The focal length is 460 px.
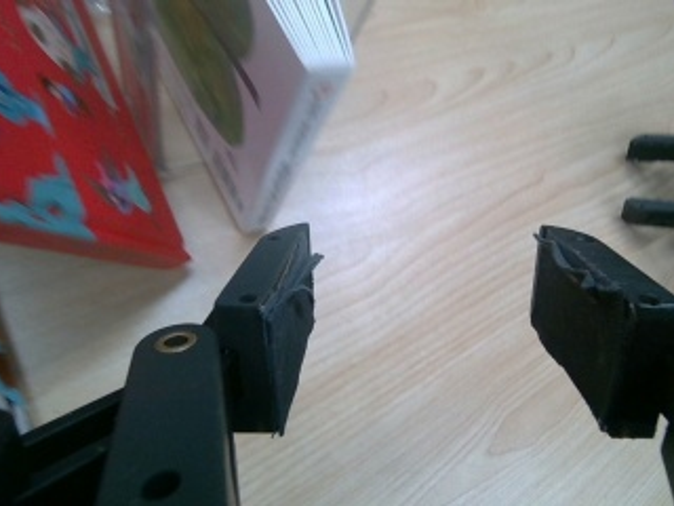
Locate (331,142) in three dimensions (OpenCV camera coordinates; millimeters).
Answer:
(-2, -67, 279)

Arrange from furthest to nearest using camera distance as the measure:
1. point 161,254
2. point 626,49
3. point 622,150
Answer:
point 626,49 > point 622,150 > point 161,254

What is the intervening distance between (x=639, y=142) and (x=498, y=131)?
125 millimetres

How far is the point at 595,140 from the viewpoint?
36.0 cm

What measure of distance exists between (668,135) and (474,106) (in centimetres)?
16.4

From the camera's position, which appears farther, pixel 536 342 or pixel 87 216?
pixel 536 342

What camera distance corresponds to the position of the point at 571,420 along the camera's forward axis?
0.888 feet

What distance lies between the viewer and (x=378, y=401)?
0.783 ft

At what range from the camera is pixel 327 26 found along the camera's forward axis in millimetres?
129

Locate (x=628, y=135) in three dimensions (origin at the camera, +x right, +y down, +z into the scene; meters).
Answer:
(0.256, -0.103, 0.376)

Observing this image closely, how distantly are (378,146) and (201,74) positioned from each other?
12.6cm

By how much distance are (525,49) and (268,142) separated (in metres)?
0.301

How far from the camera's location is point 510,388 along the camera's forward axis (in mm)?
265

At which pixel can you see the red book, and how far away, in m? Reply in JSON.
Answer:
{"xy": [28, 135], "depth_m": 0.137}

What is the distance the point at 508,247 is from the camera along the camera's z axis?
29.7 cm

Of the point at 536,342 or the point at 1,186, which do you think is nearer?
the point at 1,186

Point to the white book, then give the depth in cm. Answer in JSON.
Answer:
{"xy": [270, 117], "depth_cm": 15.2}

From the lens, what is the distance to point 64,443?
0.218 feet

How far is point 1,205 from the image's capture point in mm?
114
